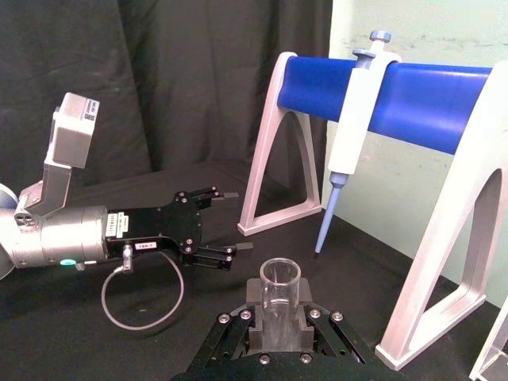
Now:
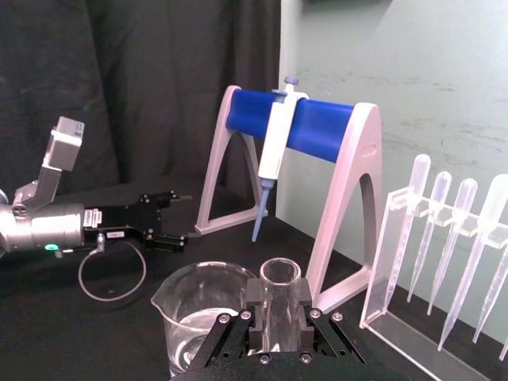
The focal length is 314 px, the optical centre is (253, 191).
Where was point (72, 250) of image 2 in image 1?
[95, 261]
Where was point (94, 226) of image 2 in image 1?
[119, 236]
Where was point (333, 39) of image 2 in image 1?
out of view
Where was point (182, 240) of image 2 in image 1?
[229, 254]
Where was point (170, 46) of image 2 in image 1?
[205, 12]
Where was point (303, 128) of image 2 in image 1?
[395, 103]
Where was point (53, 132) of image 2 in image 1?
[56, 115]
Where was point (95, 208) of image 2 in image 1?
[120, 211]
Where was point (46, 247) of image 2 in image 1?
[61, 262]
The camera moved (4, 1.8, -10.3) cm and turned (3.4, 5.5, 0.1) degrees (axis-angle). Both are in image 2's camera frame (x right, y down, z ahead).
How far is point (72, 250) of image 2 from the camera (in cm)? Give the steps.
Match in image 1: (95, 261)
Lens distortion: small
Corrected for the turn = (95, 261) rotated by (-3.4, -5.5, -0.1) degrees = (52, 286)
Parallax in y = 286 - 250 = 36 px
Pixels from centre = 286 - 191 = 95 px
Depth = (focal length * move down - pixels from centre * move ahead) / parallax = (314 * 1.8 - 95 * (-10.3)) / 36 = (565.2 - (-978.5)) / 36 = 1543.7 / 36 = 42.9 cm
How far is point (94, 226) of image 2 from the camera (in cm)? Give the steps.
Match in image 1: (119, 236)
Lens distortion: small
Corrected for the turn = (119, 236) rotated by (-3.4, -5.5, -0.1) degrees = (80, 258)
Parallax in y = 258 - 226 = 32 px
Pixels from centre = 258 - 191 = 67 px
Depth = (focal length * move down - pixels from centre * move ahead) / parallax = (314 * 1.8 - 67 * (-10.3)) / 32 = (565.2 - (-690.1)) / 32 = 1255.3 / 32 = 39.2 cm
